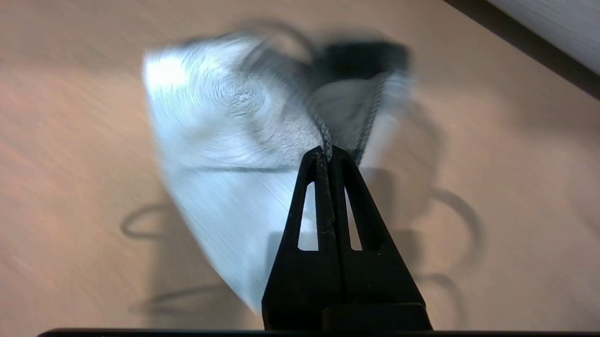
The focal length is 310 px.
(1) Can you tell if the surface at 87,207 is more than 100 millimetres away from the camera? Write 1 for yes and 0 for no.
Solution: 1
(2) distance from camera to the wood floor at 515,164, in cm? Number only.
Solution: 20.4
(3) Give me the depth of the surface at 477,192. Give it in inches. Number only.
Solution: 8.4
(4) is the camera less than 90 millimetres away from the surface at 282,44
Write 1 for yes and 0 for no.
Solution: 0
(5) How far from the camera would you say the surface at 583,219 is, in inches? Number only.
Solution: 8.2
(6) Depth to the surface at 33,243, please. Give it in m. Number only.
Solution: 0.262
